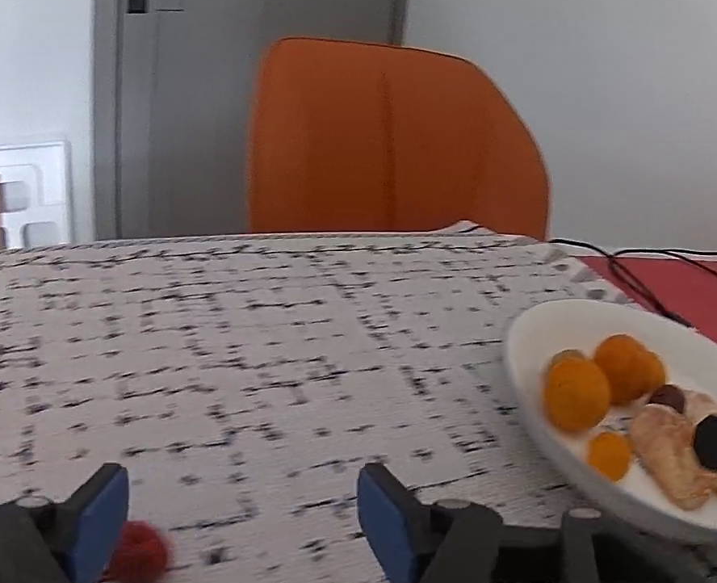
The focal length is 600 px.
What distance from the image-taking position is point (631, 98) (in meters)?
1.022

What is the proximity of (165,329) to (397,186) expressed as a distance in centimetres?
55.1

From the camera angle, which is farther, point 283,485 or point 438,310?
point 438,310

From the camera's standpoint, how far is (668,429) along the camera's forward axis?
0.292m

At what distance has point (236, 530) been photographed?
217 mm

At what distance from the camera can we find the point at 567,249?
62.0 centimetres

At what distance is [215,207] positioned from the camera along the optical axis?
170.7cm

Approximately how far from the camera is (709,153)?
0.879 meters

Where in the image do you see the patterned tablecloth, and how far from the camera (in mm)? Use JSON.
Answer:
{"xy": [91, 360], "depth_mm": 295}

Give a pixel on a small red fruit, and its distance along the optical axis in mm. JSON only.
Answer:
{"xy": [140, 554], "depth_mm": 180}

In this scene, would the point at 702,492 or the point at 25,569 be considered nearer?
the point at 25,569

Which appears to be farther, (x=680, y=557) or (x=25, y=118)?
(x=25, y=118)

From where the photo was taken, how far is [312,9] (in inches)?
62.32

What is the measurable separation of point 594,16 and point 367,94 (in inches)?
24.57

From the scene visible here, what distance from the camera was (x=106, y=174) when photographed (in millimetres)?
1534

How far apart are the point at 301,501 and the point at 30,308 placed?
22.0 centimetres

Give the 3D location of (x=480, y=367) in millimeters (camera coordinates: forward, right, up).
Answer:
(356, 74, -44)

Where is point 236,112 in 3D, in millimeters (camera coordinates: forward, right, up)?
(1622, -327, 506)

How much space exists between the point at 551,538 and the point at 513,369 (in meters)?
0.202
